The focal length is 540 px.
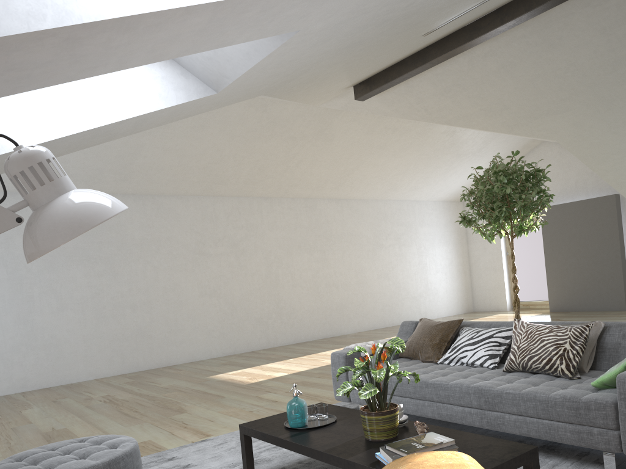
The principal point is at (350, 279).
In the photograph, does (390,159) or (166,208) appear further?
(390,159)

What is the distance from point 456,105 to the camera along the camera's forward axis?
7.26 meters

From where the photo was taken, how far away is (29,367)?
753 centimetres

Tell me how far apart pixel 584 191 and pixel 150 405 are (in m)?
9.33

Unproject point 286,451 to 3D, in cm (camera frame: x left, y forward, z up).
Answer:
(43, 364, -115)

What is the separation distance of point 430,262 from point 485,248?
1.54 m

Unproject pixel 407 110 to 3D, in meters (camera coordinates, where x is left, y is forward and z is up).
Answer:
(-0.80, 7.61, 2.37)

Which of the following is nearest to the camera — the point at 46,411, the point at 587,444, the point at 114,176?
the point at 587,444

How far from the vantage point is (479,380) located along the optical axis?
3395 mm

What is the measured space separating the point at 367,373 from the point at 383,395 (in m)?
0.15

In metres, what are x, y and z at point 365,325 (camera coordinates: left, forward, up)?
(-0.32, 11.35, -0.96)

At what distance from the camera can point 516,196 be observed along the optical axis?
414 centimetres

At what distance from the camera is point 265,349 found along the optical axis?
31.9 ft

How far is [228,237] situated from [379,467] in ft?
25.4

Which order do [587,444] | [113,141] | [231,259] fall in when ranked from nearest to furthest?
[587,444] < [113,141] < [231,259]

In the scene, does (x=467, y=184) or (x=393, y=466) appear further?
(x=467, y=184)

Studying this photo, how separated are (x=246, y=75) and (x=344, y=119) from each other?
513 cm

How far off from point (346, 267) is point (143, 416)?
643 cm

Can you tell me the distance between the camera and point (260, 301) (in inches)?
387

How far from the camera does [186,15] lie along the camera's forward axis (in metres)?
1.99

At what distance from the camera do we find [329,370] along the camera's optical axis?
675cm

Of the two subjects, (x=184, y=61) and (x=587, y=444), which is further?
(x=184, y=61)

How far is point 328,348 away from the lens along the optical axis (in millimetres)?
9029
